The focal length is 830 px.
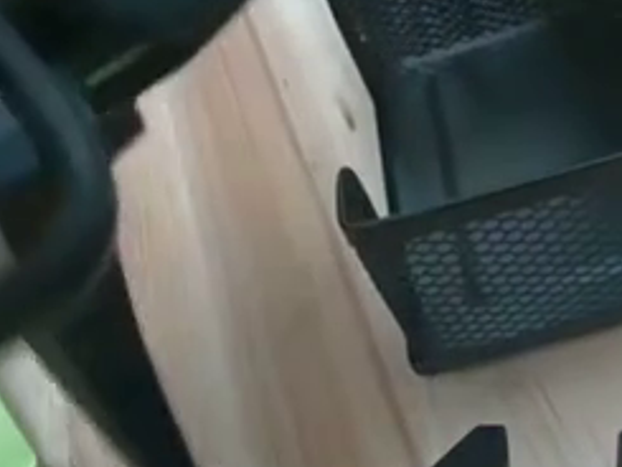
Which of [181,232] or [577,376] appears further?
[181,232]

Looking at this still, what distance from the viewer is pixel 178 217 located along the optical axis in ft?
0.798

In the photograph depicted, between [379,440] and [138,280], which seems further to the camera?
[138,280]

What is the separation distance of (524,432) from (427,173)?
77mm

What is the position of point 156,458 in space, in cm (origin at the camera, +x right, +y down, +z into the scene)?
(-2.9, 4.3, 16.3)

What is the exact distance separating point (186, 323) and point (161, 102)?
0.088 metres

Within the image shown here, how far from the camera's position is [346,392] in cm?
18.5

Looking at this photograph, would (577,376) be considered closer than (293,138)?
Yes

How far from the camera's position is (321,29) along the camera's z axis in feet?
0.884

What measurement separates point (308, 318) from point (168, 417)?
4.8 cm

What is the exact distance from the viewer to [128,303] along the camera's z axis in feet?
0.535

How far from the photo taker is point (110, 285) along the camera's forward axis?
16.0cm

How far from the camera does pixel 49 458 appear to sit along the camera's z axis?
0.210 metres

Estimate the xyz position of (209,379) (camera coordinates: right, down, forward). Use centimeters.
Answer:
(-2.3, 3.5, 20.4)

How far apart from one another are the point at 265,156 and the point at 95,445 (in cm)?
9.0

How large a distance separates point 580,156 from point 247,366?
0.311 ft

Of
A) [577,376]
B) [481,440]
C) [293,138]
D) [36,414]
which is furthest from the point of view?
[293,138]

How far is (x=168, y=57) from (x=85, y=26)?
14mm

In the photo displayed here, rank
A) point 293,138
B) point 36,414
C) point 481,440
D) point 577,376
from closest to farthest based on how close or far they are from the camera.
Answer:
point 481,440
point 577,376
point 36,414
point 293,138

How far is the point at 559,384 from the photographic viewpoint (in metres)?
0.164

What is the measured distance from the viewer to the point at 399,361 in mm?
184

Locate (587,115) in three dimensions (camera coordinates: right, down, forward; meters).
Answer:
(0.069, -0.030, 0.203)

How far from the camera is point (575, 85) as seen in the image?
21.1cm
